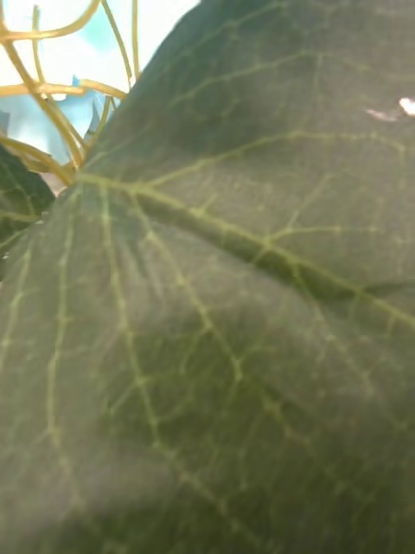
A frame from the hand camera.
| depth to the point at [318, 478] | 7 centimeters |
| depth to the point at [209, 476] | 7 centimeters |
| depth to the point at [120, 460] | 7 centimeters |
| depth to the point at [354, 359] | 7 centimeters |
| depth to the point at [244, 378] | 7 centimeters |
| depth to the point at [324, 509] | 7 centimeters |
